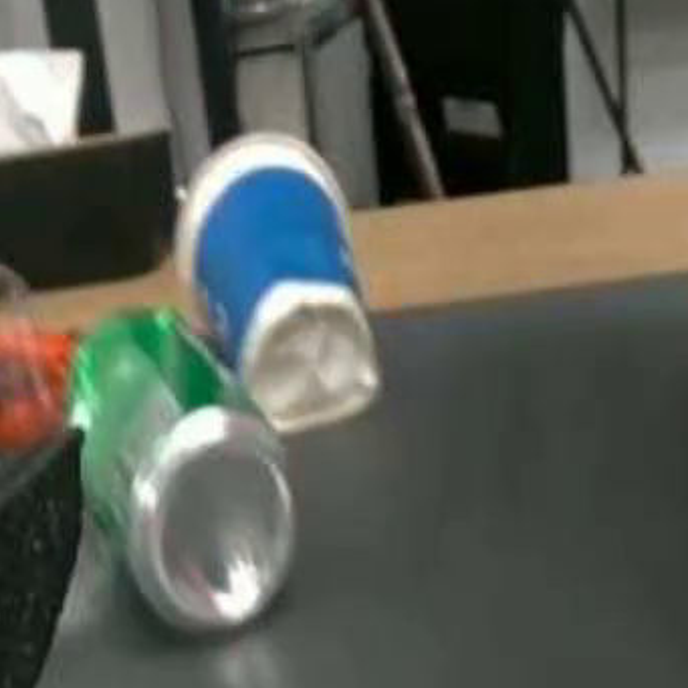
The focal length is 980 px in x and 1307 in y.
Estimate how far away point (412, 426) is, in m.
0.45
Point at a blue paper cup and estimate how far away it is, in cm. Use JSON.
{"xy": [263, 251], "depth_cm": 46.1}
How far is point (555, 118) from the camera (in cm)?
238.1
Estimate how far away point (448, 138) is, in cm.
270.5
